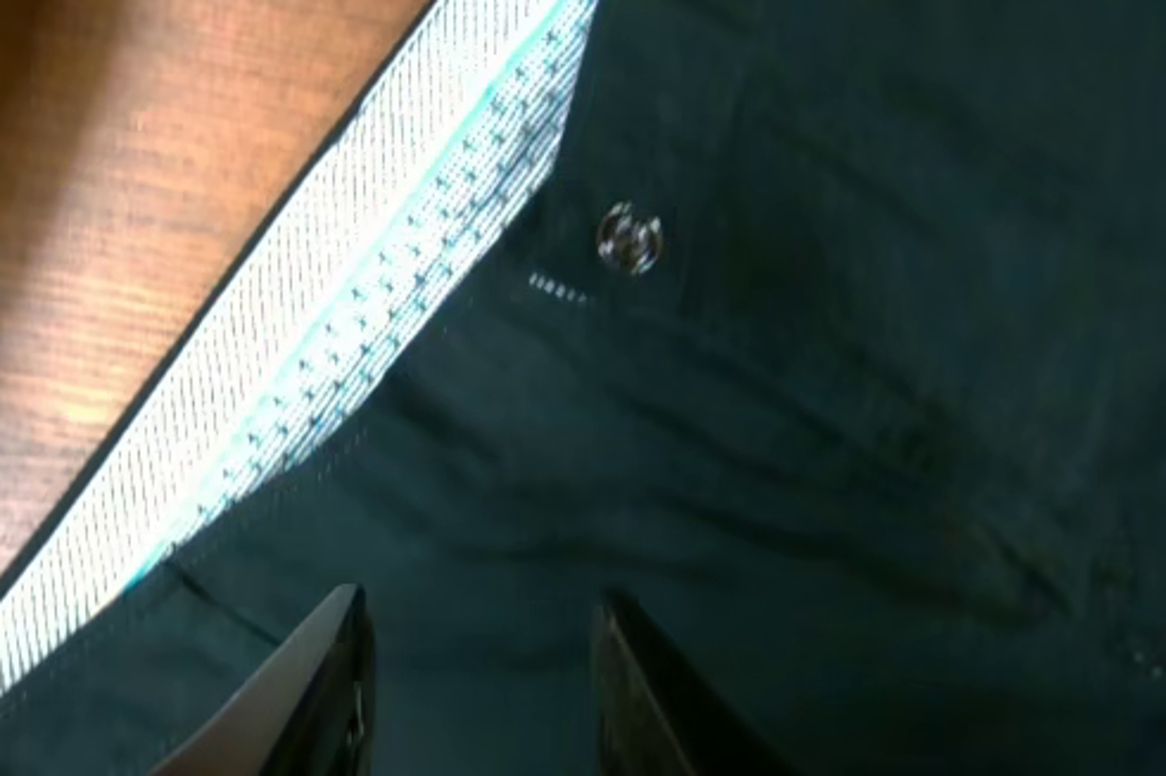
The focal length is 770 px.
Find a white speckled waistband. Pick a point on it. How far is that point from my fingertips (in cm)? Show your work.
Where the fingertips would meet: at (480, 623), depth ≈ 9.5 cm
White speckled waistband: at (371, 326), depth ≈ 17.5 cm
Forward = object depth - fingertip depth = 17.5 - 9.5 = 8.0 cm
Right of the fingertips ≈ -2.5 cm
Down from the fingertips ≈ -3.9 cm
Total distance = √(forward² + right² + down²) = √(8.0² + (-2.5)² + (-3.9)²) = 9.2 cm
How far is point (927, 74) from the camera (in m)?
0.187
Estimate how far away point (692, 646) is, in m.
0.206
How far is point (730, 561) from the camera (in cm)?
20.3
